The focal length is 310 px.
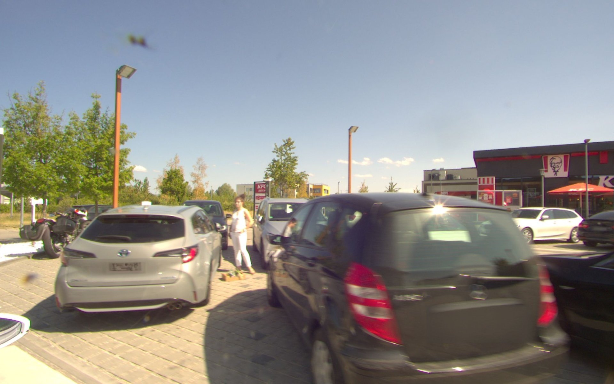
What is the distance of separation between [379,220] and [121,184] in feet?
39.2

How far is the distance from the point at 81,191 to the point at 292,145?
14.1m

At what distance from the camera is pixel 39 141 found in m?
9.43

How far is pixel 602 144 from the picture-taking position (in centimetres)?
2586

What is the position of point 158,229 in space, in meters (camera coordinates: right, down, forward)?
(-1.88, 0.39, 3.95)

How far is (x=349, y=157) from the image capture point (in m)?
19.0

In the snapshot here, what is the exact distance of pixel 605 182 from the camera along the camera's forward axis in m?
26.7

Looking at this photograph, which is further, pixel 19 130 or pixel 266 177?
pixel 266 177

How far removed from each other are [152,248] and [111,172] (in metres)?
9.30

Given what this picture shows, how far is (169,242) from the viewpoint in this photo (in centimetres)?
389

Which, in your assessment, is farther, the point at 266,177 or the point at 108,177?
the point at 266,177

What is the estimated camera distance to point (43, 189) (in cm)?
966

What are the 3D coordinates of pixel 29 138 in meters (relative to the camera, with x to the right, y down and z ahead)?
(-8.19, -1.69, 9.26)

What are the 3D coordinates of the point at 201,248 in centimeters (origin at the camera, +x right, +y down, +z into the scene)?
(-145, 66, 430)

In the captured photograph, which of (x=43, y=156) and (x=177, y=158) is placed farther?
(x=177, y=158)

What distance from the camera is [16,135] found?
985cm

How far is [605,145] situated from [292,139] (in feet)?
84.3

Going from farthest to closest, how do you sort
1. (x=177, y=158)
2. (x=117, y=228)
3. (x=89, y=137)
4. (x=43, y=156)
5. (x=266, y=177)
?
(x=177, y=158) > (x=266, y=177) > (x=89, y=137) > (x=43, y=156) > (x=117, y=228)

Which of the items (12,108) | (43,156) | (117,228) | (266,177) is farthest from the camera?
(266,177)

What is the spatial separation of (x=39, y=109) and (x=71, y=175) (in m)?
2.17

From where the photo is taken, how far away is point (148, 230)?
3.84 metres

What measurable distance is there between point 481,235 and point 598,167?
33.9 metres

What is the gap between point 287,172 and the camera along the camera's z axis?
72.6 ft
